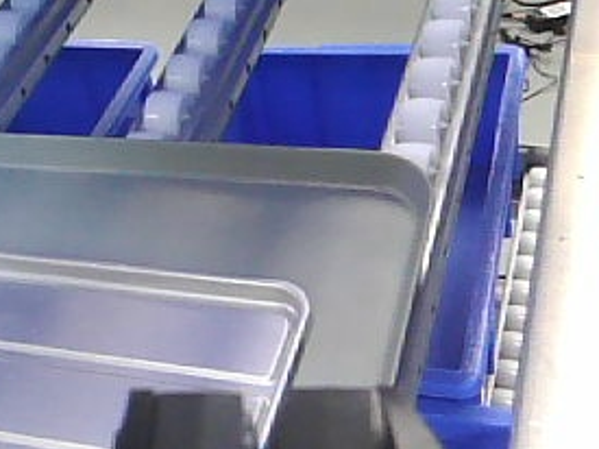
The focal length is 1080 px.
> Quick check: how far is the point at (312, 295) from the point at (310, 369) (centimeters)? Number only.
4.1
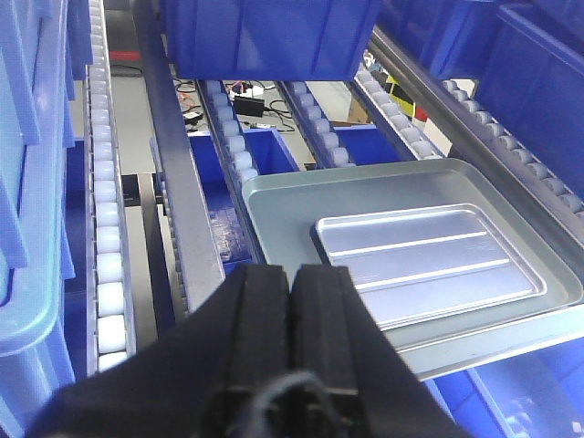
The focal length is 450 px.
> Quick check: how far is the silver tray near (429, 265) from the point at (404, 379) (centimeters)? Number only.
43.0
